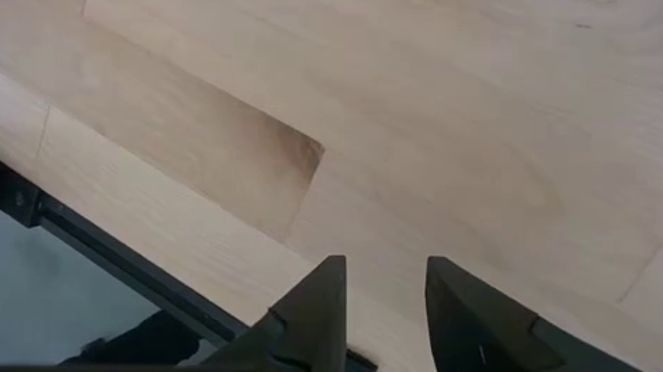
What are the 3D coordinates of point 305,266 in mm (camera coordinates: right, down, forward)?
(-11, 35, 195)

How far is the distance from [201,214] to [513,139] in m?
0.136

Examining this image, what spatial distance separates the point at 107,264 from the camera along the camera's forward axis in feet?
0.760

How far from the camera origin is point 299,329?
67mm

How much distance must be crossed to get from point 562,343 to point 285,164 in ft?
0.461

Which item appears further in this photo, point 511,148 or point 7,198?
point 7,198

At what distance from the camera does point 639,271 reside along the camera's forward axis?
152 mm

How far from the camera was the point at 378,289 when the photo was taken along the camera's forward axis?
0.610ft

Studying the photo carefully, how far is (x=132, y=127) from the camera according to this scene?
0.213 metres

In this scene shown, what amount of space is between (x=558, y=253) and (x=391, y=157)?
7.0 centimetres

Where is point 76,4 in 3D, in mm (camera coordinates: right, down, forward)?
(-117, -83, 212)

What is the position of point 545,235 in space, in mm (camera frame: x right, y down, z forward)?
(78, 18, 161)

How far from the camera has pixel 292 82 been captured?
0.601ft

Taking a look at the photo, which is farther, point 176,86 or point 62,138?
point 62,138

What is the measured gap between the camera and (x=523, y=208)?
16.2 cm

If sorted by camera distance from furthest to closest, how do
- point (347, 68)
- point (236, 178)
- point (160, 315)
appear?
point (160, 315) → point (236, 178) → point (347, 68)

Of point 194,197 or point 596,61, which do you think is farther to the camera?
point 194,197

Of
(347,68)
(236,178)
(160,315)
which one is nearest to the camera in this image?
(347,68)

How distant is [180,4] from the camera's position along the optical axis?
194 mm

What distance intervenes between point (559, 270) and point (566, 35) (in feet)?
0.269

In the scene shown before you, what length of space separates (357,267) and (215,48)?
0.358ft

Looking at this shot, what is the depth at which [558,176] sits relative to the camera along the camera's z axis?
6.15 inches

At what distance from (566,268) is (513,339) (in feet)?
0.369
